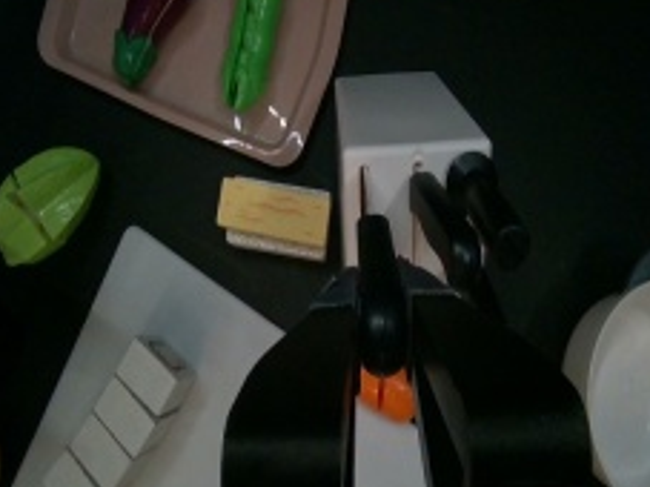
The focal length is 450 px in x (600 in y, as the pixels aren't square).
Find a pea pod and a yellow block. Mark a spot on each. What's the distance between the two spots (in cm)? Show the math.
Pea pod: pixel (247, 27), depth ≈ 32.8 cm
Yellow block: pixel (270, 216), depth ≈ 31.3 cm
Gap in the image plane ≈ 10.6 cm
Depth gap = 32.8 − 31.3 = 1.5 cm
Straight-line distance = √(gap in the image plane² + depth gap²) = √(10.6² + 1.5²) = 10.7 cm
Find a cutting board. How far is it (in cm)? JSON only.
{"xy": [104, 325], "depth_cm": 33.5}
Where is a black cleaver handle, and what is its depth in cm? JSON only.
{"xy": [370, 296], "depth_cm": 11.7}
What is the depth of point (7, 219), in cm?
30.6
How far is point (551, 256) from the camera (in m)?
0.33
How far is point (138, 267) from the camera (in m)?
0.34
